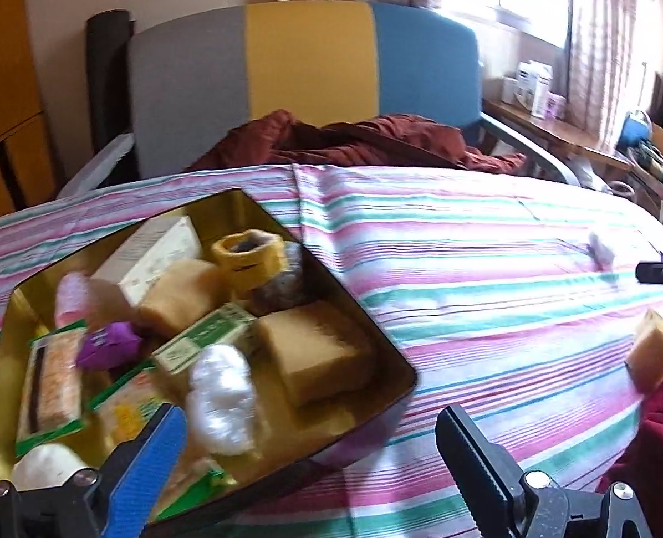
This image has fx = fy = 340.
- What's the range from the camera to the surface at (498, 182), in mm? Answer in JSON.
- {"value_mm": 542}
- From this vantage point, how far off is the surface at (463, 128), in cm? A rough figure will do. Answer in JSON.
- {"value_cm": 103}
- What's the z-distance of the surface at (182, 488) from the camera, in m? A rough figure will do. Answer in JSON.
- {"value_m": 0.14}
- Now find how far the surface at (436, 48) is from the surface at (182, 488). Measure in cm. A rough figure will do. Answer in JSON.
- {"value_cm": 121}
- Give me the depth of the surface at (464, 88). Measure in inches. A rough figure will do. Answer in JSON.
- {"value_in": 38}
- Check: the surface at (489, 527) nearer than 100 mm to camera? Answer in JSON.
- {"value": true}
